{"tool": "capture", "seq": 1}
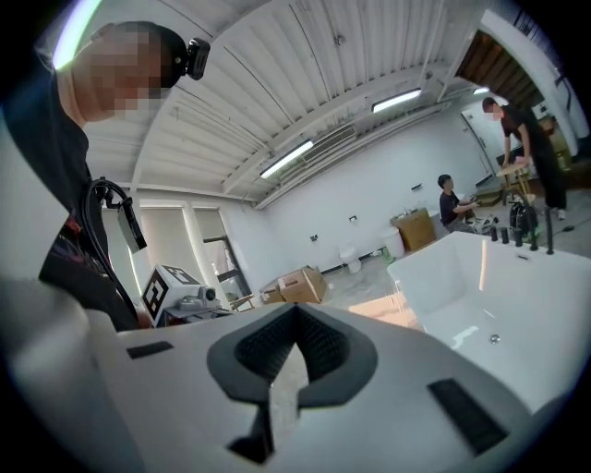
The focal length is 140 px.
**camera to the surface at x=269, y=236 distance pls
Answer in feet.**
roughly 11.6 ft

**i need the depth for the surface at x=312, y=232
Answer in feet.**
roughly 11.2 ft

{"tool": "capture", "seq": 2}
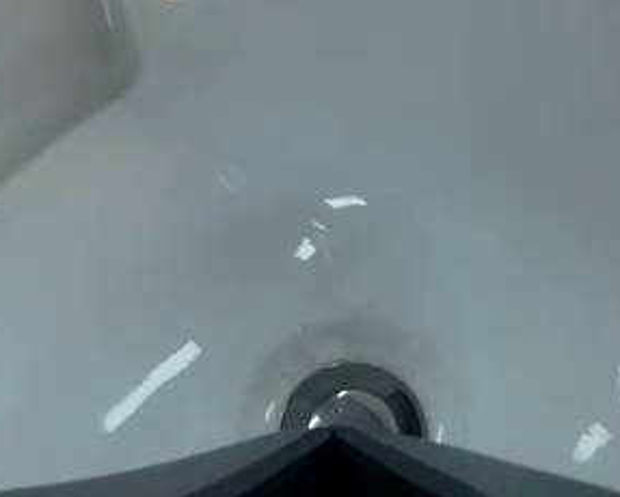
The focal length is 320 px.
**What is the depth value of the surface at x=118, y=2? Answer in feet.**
roughly 1.2 ft

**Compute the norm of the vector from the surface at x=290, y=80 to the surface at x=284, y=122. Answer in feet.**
roughly 0.2 ft

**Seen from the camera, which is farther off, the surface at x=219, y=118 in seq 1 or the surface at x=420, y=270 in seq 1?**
the surface at x=219, y=118 in seq 1

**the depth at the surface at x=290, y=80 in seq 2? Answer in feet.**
roughly 1.2 ft

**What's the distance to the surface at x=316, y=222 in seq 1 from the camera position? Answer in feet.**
roughly 11.0 ft

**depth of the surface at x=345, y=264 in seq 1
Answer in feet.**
roughly 10.4 ft

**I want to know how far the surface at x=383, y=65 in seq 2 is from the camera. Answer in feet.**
roughly 1.2 ft

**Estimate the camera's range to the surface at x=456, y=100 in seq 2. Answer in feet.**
roughly 1.1 ft

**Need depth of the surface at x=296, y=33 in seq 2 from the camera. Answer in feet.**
roughly 1.2 ft

